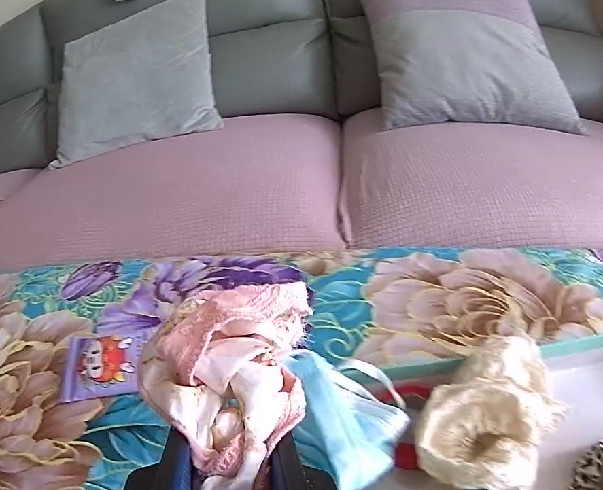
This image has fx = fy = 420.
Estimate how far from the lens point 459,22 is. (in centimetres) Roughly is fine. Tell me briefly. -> That's 70 cm.
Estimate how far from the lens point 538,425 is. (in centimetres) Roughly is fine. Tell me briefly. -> That's 20 cm.
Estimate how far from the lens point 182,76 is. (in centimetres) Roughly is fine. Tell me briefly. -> That's 82 cm.
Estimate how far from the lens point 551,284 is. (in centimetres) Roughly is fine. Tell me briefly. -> That's 35 cm.
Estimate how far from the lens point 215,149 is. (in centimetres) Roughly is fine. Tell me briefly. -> That's 72 cm.
